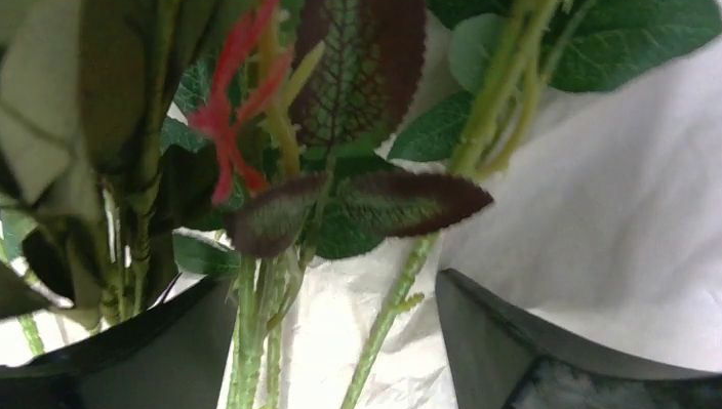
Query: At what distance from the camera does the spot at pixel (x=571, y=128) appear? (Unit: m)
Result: Approximately 0.128 metres
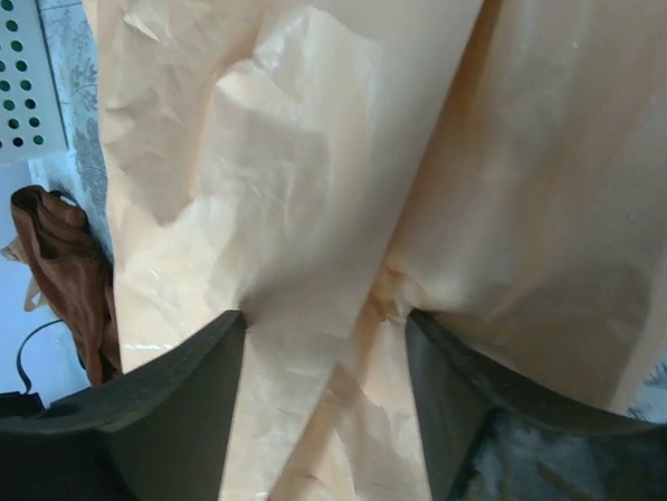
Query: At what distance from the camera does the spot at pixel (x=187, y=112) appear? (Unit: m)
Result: Approximately 0.154 metres
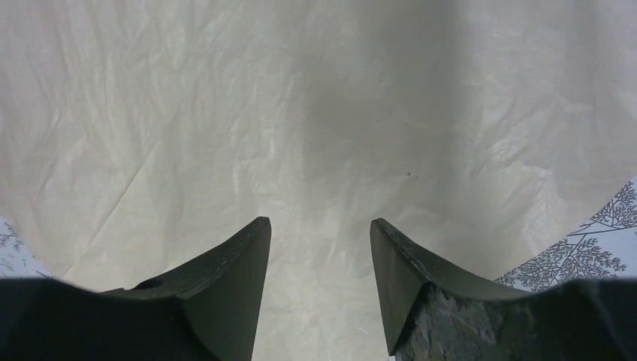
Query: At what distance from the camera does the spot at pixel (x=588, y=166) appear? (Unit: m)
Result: Approximately 0.203 metres
